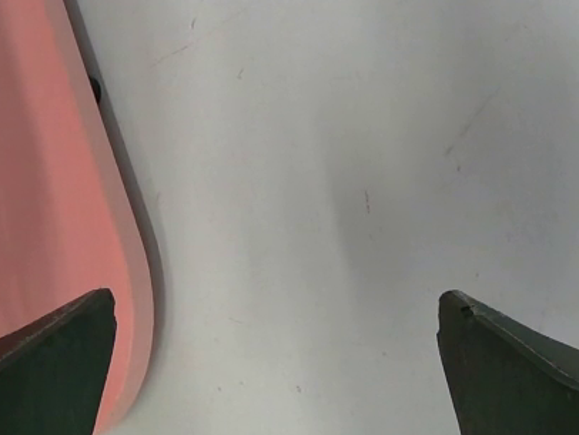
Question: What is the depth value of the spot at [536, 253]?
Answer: ~20.2 cm

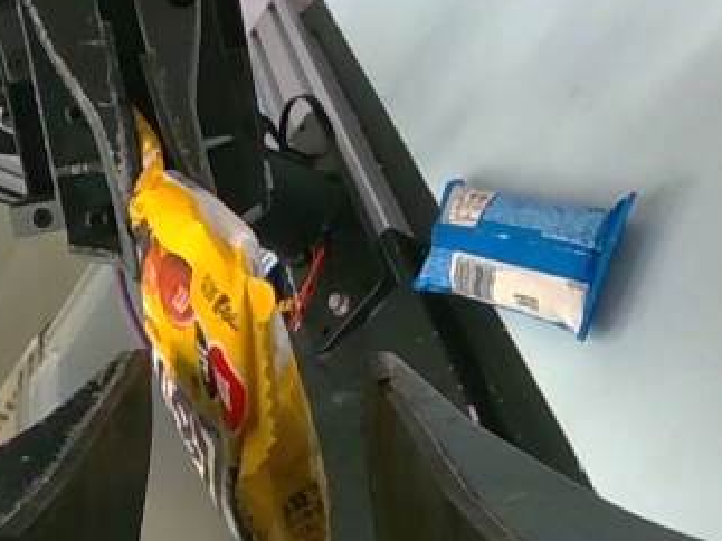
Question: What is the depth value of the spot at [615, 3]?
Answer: ~44.9 cm

